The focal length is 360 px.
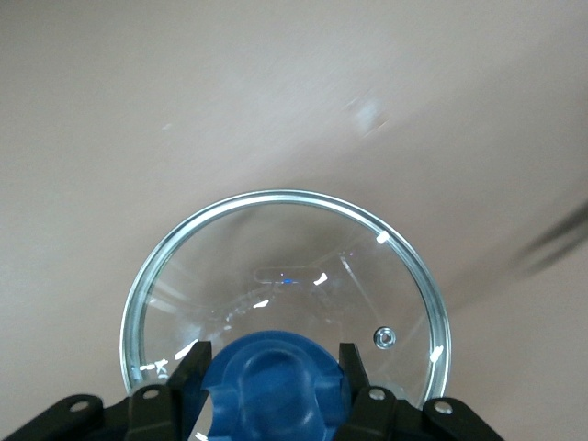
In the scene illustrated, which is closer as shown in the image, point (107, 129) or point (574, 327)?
point (107, 129)

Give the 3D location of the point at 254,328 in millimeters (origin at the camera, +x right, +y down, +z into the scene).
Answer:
(-34, 85, 292)

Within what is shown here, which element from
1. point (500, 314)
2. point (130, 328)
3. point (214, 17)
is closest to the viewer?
point (130, 328)

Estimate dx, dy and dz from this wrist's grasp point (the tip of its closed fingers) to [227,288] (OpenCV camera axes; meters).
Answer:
(-0.047, -0.010, 0.127)

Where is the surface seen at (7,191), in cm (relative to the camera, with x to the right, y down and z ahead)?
(-24.2, -2.8, 29.5)

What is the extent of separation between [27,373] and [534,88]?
0.512 metres

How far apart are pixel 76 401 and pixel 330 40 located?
283 mm

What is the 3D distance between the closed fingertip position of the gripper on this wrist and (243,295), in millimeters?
133

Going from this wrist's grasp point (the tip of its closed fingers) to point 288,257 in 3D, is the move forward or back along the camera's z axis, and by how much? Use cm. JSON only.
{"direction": "forward", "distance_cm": 12.8}

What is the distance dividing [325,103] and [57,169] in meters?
0.229

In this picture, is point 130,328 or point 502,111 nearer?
point 130,328

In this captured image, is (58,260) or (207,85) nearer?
(207,85)

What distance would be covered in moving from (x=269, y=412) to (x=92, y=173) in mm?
258

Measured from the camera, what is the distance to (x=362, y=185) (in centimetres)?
30.5

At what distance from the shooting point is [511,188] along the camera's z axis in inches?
12.16

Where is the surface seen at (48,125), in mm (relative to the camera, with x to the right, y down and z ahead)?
(-203, -81, 287)

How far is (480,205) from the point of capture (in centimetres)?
31.0

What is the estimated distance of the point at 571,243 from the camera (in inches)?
12.54

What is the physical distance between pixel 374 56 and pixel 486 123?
111mm

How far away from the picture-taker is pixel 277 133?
0.967 feet

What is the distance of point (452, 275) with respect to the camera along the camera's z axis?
0.321 metres

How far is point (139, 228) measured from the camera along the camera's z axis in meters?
0.304

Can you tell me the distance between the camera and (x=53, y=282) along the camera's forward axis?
0.310m

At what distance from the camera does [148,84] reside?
0.934ft

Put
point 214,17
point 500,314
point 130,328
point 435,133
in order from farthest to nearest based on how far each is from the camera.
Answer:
point 500,314 > point 435,133 > point 214,17 > point 130,328

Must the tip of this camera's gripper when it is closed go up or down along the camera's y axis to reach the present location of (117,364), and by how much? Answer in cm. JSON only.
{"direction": "down", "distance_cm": 6.6}

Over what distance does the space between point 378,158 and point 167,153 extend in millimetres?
176
